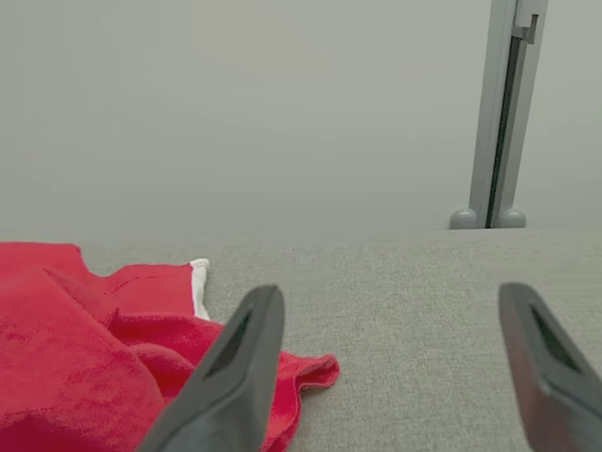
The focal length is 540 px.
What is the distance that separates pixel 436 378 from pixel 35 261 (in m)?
0.190

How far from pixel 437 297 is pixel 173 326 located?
16.2 centimetres

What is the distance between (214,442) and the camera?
2.98 inches

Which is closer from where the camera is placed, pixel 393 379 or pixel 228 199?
pixel 393 379

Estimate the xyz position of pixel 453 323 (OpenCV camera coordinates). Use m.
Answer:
(0.088, 0.056, 0.302)

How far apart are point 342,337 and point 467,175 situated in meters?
0.496

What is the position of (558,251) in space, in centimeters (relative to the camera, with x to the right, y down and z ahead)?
(19.5, 1.8, 38.7)

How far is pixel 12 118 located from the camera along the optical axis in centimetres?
73.1

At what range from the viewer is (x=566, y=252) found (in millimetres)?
386

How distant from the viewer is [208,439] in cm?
7.5

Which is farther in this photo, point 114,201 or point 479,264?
point 114,201

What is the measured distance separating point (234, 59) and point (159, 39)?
0.281 feet

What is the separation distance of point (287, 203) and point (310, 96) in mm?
149

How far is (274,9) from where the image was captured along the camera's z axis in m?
0.656

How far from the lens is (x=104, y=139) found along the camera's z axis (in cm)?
73.7

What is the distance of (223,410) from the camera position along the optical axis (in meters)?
0.079

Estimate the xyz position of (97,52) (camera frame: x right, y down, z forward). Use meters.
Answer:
(-0.229, -0.199, 0.690)

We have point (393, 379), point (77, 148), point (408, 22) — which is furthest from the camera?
point (77, 148)

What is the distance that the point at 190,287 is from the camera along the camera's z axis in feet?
1.107

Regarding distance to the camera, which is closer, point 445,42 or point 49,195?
point 445,42

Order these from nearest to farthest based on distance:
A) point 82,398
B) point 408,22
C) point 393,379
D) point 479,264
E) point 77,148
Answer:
point 82,398
point 393,379
point 479,264
point 408,22
point 77,148

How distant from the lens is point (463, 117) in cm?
69.5

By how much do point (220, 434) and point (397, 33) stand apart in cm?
64.8
